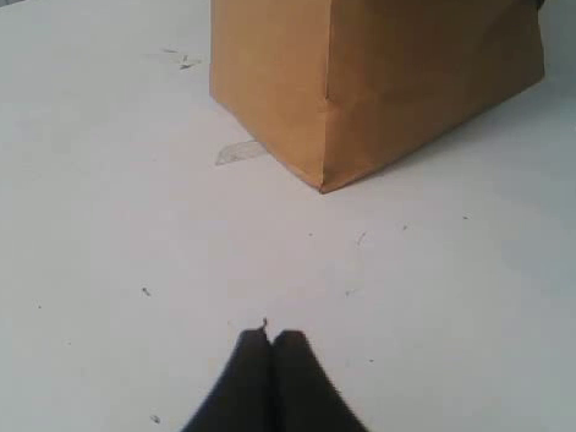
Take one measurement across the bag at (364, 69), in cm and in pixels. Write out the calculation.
Real span ~ 24.0 cm
Edge pixels: (212, 69), (543, 69)
Span in the image = 543 - 212 = 331 px
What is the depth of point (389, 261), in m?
0.327
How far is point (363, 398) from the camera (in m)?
0.264
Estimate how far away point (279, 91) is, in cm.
36.9
